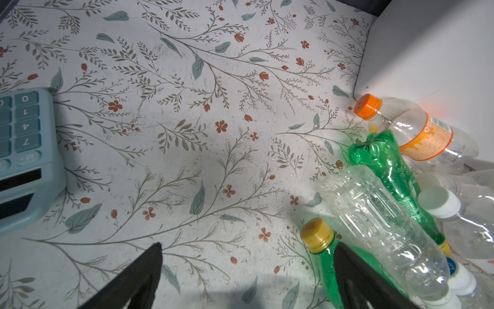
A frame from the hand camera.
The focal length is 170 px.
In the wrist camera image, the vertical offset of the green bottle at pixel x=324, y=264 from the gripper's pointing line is 81 mm down.
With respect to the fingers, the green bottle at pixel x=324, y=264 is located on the right.
